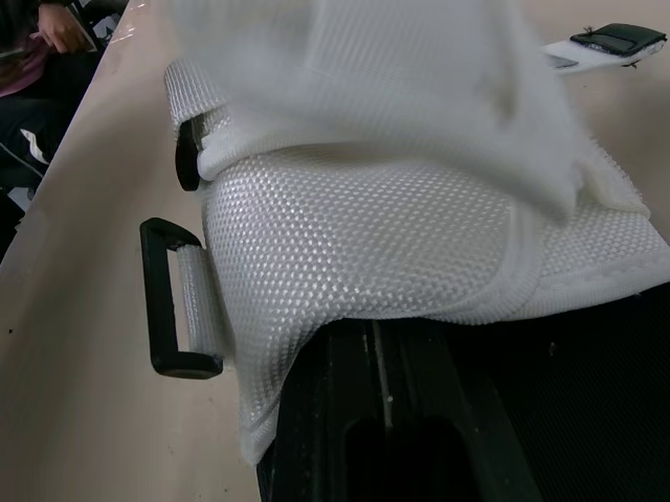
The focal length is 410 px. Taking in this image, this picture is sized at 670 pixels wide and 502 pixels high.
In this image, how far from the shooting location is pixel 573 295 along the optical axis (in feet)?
0.262

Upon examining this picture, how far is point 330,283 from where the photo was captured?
0.205 feet

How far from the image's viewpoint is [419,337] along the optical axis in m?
0.062

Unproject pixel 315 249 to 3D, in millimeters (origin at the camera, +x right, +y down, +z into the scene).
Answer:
(-3, 0, 66)

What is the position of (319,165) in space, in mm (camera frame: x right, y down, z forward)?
(-3, -17, 80)

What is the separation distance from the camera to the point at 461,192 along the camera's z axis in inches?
2.92

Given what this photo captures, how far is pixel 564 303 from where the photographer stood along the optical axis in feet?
0.262

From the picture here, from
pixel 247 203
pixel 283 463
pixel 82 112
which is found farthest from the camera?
pixel 82 112

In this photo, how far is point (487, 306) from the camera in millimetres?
67

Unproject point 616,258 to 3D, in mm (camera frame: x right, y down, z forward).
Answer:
(57, 1, 83)

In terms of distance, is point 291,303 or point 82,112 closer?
point 291,303

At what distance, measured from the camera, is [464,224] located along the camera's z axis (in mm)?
69

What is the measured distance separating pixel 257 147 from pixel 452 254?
43mm

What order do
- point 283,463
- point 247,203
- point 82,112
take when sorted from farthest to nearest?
1. point 82,112
2. point 247,203
3. point 283,463

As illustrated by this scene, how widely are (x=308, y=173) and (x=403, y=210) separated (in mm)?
20

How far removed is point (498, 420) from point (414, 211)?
35 mm

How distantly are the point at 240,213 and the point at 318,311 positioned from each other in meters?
0.026

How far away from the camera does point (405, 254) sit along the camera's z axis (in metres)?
0.065

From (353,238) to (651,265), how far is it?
0.218 feet

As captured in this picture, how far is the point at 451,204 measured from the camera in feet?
0.233

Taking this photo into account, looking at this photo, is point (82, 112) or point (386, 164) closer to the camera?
point (386, 164)

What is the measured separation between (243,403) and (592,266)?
2.88 inches
